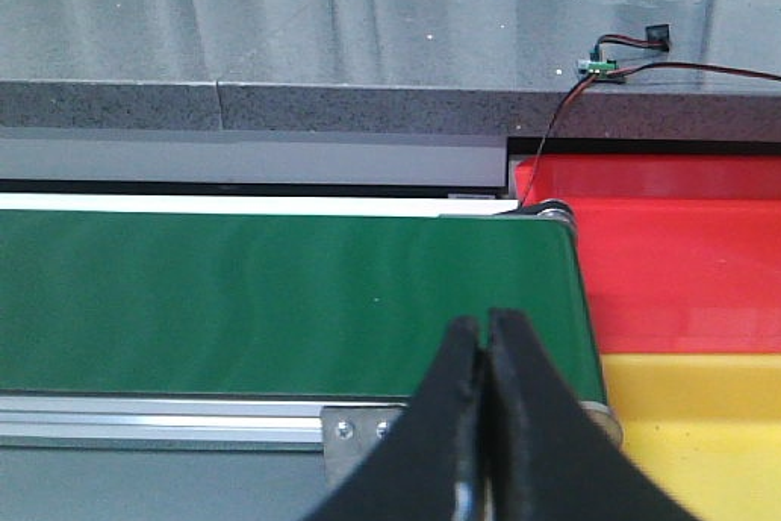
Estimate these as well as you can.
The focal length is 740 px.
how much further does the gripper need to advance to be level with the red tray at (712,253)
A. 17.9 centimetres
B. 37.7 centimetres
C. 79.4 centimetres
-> B.
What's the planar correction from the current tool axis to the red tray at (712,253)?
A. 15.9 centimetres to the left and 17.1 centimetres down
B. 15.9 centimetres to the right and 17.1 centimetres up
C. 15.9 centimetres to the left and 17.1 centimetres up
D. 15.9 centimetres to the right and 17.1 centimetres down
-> D.
